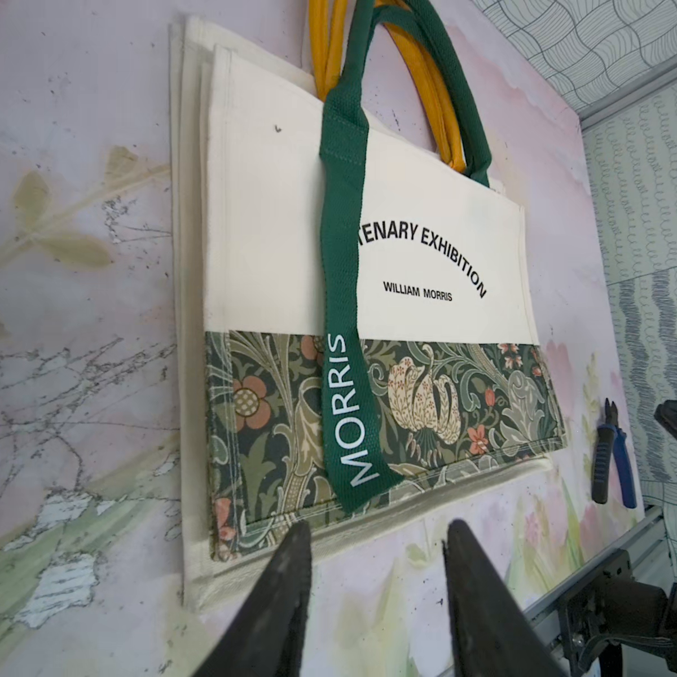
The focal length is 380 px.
Input: What left-right and up-down translation of the end effector aligns it with the canvas bag seen at x=280, y=236, leaving depth alone?
Output: left 6 centimetres and up 3 centimetres
Input: The canvas bag seen at x=280, y=236: still ahead of the fingertips after they advance 9 centimetres in the direction they face? Write 1 for yes and 0 for no.
Output: 1
